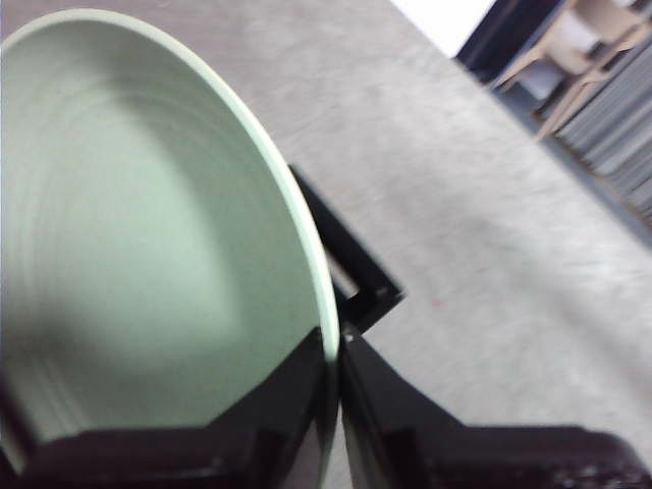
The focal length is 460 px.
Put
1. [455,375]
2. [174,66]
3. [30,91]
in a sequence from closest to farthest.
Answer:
1. [174,66]
2. [30,91]
3. [455,375]

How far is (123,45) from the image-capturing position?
0.138m

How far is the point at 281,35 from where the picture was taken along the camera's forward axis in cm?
60.6

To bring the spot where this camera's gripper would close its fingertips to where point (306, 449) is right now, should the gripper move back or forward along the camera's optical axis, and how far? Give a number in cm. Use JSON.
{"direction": "back", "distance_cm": 3.4}

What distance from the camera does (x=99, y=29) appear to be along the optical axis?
0.445 ft

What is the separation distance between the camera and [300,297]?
139 mm

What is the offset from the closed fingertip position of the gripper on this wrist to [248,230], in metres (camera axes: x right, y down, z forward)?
(-0.029, -0.034, 0.027)

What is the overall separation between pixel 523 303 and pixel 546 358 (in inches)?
2.51

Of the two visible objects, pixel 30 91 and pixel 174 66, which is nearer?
pixel 174 66

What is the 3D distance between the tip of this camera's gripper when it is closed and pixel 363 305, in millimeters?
176

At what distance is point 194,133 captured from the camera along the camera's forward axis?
14.8 centimetres

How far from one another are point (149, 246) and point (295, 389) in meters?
0.105

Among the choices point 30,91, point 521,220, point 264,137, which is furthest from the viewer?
point 521,220

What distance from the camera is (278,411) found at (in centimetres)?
8.4

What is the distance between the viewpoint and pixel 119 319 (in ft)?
0.602

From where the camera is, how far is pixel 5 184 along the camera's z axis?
7.05 inches

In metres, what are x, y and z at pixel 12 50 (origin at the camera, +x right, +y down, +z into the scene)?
(-0.102, -0.062, 0.146)

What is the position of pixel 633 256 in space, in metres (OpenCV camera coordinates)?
(0.458, 0.017, 0.712)

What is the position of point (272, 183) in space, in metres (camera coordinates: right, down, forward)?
(-0.017, -0.017, 0.130)

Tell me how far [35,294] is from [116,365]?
0.046 m

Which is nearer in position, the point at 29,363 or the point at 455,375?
the point at 29,363

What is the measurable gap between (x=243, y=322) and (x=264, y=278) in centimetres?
2.1

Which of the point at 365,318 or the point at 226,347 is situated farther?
the point at 365,318

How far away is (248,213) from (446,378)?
0.294 m

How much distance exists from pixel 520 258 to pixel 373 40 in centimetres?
42.2

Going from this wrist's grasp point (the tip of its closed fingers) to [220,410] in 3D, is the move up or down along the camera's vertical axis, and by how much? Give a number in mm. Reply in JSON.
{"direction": "down", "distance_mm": 30}

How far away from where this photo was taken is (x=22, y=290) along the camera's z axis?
0.192 meters
